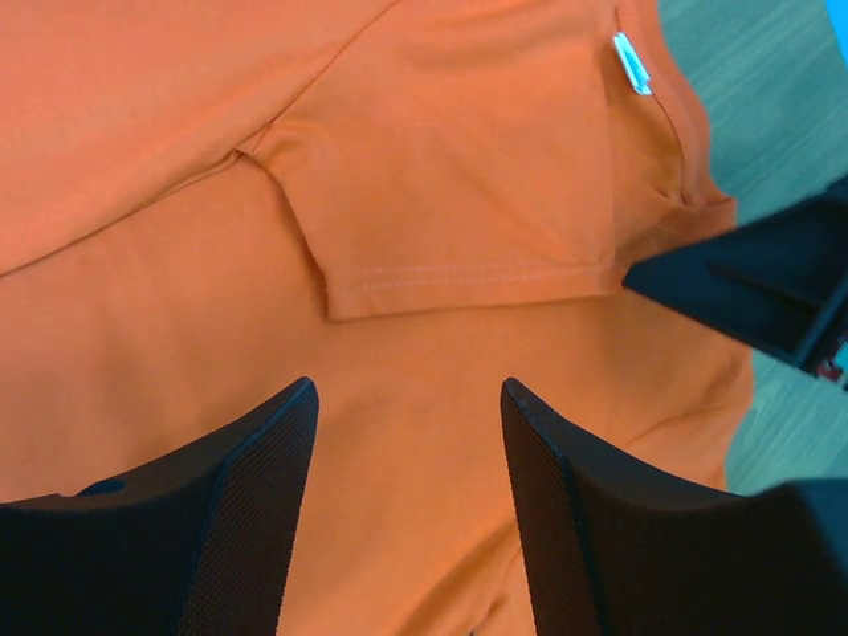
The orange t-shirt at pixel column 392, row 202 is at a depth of 0.22 metres.
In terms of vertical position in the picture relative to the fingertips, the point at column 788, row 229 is further up.
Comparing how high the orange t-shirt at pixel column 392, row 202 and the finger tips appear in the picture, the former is higher.
